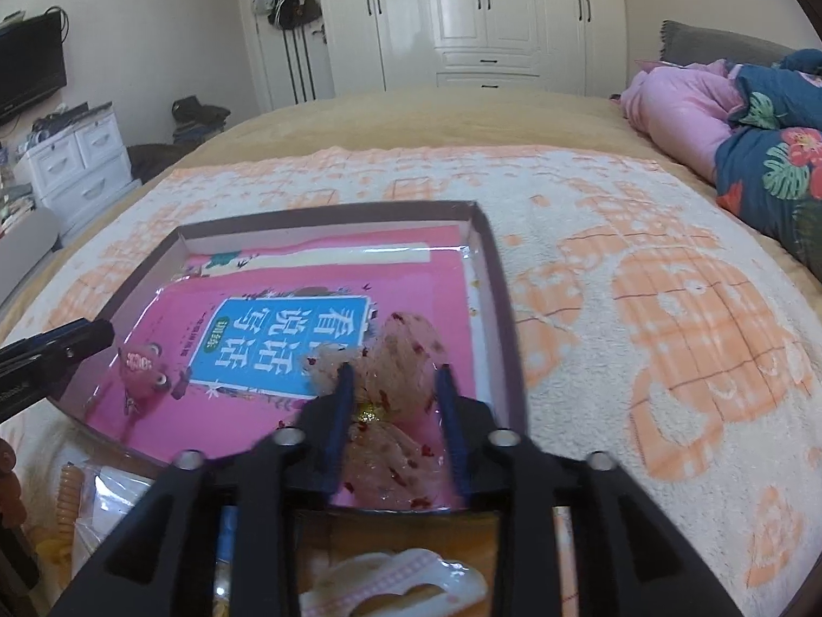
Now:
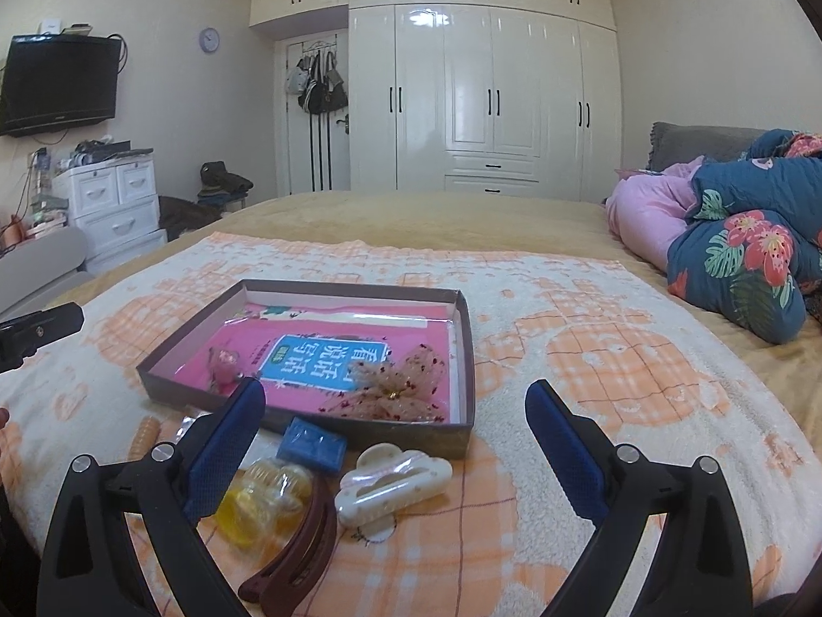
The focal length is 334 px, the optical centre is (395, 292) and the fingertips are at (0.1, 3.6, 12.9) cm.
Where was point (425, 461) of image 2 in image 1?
[436, 570]
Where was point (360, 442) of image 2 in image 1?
[323, 522]
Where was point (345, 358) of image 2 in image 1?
[306, 331]
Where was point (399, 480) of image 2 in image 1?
[392, 609]
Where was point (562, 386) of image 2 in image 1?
[645, 359]
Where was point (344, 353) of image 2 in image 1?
[305, 323]
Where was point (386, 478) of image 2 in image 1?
[370, 602]
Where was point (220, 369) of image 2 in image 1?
[132, 381]
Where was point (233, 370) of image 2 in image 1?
[150, 377]
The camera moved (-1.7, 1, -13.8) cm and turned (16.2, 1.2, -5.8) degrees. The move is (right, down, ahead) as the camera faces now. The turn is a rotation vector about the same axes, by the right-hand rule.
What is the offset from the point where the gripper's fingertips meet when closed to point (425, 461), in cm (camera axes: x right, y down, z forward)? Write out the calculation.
Match in image 1: (436, 570)
Lens distortion: too large to triangulate
Estimated depth ≈ 19.2 cm
Right of the camera ≈ 1.9 cm
Down from the camera ≈ 10.7 cm
Offset = (right, down, depth) − fingertips = (1.9, 10.7, 19.2) − (0.1, 3.6, 12.9) = (1.8, 7.1, 6.3) cm
Would the fingertips close on that exact spot? no
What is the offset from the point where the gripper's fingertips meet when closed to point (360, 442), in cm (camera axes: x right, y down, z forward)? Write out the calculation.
Match in image 1: (323, 522)
Lens distortion: too large to triangulate
Estimated depth ≈ 21.9 cm
Right of the camera ≈ -2.5 cm
Down from the camera ≈ 10.6 cm
Offset = (right, down, depth) − fingertips = (-2.5, 10.6, 21.9) − (0.1, 3.6, 12.9) = (-2.6, 7.0, 9.0) cm
Would the fingertips close on that exact spot? no
